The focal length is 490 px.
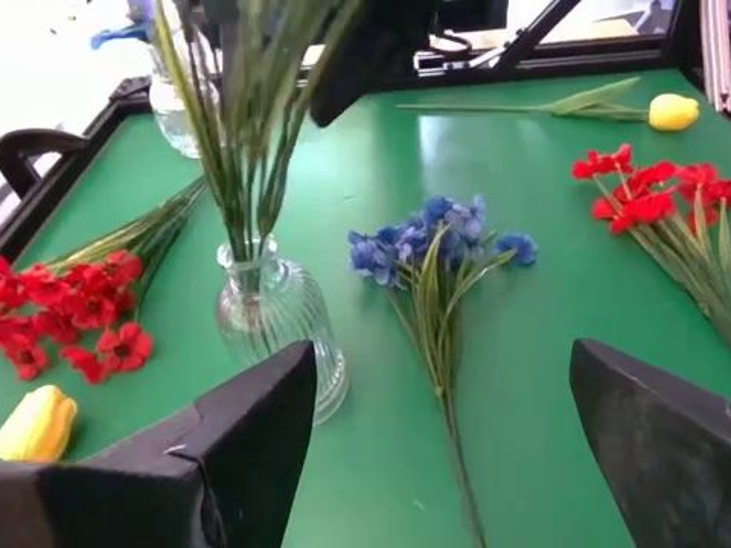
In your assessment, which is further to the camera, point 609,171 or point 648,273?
point 609,171

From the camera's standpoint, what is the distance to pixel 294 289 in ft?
0.902

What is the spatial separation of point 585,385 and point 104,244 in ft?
1.391

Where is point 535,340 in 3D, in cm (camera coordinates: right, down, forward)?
(12.0, 4.7, 34.2)

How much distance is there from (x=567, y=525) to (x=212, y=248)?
14.13 inches

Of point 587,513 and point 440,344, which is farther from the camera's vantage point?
point 440,344

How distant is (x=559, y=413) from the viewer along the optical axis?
29.9 centimetres

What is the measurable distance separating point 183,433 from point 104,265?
1.185ft

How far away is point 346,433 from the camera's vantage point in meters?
0.312

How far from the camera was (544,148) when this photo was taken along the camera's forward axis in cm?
51.3

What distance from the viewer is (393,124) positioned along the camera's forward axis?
23.21 inches

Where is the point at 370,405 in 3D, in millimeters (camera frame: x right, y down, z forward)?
(4, 86, 323)

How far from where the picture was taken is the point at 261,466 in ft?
0.250

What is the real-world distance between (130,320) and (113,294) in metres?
0.026

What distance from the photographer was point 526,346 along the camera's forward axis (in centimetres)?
33.8

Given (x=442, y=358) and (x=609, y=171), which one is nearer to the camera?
(x=442, y=358)

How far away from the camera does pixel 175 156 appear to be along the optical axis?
59.2cm

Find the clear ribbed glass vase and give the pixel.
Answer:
(268, 306)
